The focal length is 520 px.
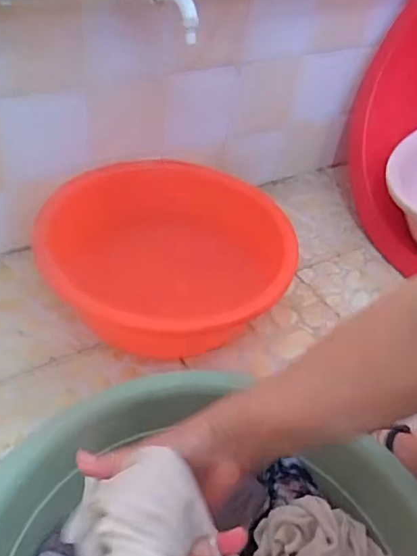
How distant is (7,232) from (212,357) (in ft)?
1.349

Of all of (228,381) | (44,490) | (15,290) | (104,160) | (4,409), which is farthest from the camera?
(104,160)

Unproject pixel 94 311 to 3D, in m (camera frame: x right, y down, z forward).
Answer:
(-0.151, 0.045, 0.684)

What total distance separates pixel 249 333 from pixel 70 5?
0.521 m

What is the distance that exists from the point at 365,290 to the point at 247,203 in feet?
0.879

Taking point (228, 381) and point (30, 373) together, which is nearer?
point (228, 381)

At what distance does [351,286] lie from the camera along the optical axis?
0.959 meters

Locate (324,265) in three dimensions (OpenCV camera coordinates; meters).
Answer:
(0.217, -0.021, 1.000)

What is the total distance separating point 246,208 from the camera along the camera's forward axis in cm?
89.6

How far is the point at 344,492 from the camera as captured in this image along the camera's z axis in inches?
21.53

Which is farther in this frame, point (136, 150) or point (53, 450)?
point (136, 150)

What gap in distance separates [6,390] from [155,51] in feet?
1.826

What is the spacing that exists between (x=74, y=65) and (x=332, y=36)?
19.08 inches

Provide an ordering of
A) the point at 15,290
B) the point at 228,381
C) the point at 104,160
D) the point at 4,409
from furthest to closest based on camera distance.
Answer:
the point at 104,160, the point at 15,290, the point at 4,409, the point at 228,381

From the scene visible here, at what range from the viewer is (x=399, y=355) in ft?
1.154

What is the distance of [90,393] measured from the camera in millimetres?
747

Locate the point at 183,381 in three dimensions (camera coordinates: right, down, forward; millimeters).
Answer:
(-28, 115, 569)

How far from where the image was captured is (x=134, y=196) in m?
0.895

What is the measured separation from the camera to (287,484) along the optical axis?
0.572 meters

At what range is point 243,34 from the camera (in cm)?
90.1

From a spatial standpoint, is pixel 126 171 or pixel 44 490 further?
pixel 126 171

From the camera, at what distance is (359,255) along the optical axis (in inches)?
40.93

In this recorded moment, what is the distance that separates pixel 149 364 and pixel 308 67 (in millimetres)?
650
